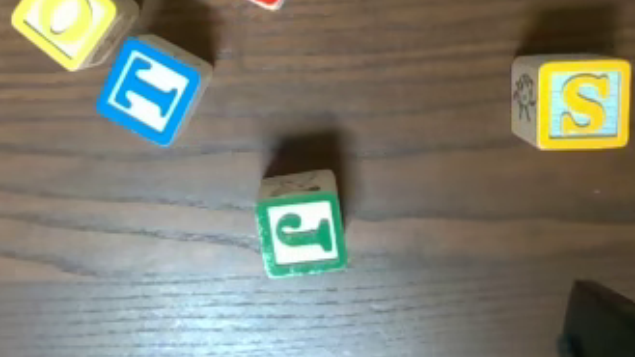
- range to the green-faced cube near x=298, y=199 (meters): 0.225
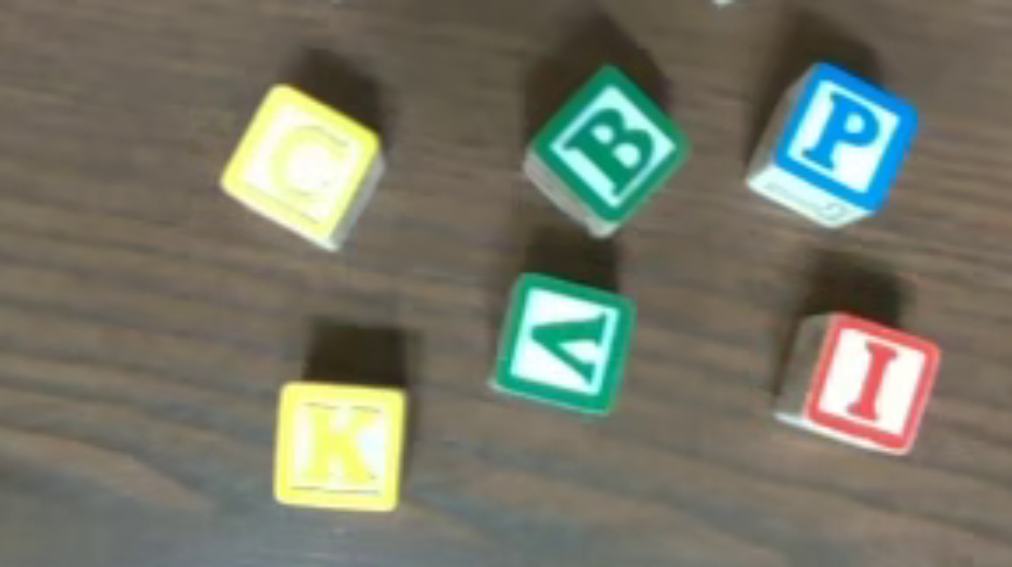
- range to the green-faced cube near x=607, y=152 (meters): 0.287
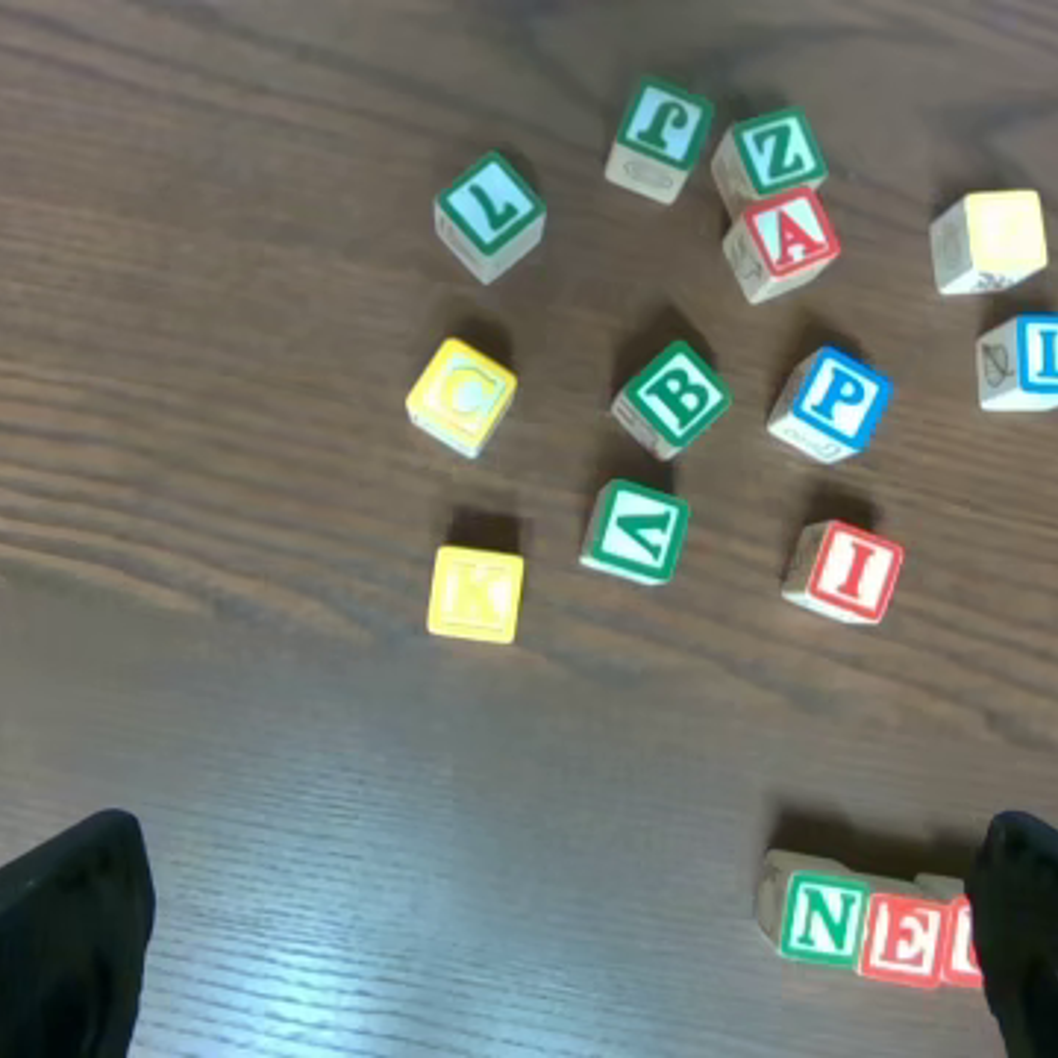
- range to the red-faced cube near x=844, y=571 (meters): 0.344
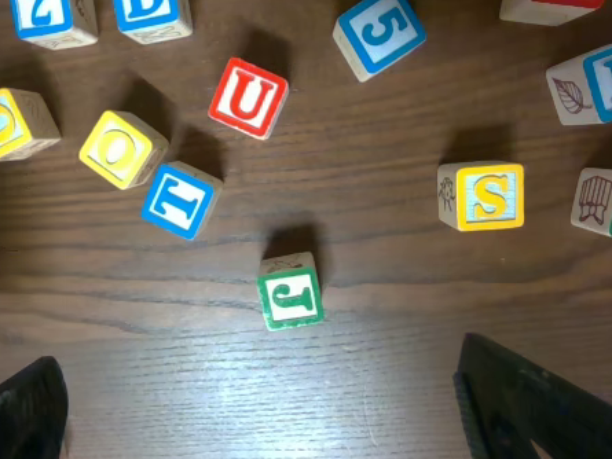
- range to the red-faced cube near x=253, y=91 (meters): 0.210
